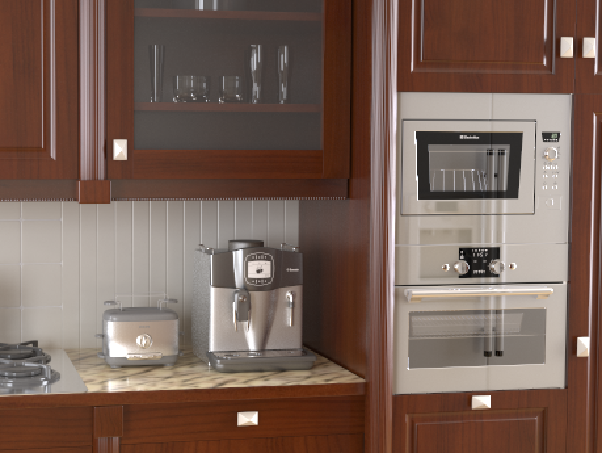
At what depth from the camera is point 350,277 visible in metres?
3.05

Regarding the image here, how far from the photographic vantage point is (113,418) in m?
2.72

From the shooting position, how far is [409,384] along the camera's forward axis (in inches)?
118

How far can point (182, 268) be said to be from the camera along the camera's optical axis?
3.38 metres

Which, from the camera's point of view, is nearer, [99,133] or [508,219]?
[99,133]

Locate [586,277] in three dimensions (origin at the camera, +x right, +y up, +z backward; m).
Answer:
(0.74, -0.13, -3.11)

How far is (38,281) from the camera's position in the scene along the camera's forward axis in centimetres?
325

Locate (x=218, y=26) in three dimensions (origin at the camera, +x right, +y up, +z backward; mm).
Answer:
(-207, 499, -2895)

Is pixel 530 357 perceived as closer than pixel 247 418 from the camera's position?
No

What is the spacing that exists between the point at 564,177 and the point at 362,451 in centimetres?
87

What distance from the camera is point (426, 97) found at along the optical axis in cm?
295

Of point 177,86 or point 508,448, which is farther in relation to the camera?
point 508,448

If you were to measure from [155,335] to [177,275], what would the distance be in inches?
15.4

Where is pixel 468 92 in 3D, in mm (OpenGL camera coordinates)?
(419, 338, -2989)

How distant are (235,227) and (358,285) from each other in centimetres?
56

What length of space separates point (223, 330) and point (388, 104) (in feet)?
2.41

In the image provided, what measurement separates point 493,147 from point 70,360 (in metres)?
1.24

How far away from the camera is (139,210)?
3324 mm

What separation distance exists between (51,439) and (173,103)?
2.87 feet

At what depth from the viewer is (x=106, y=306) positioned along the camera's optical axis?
332cm

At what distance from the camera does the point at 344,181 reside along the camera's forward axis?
9.97ft
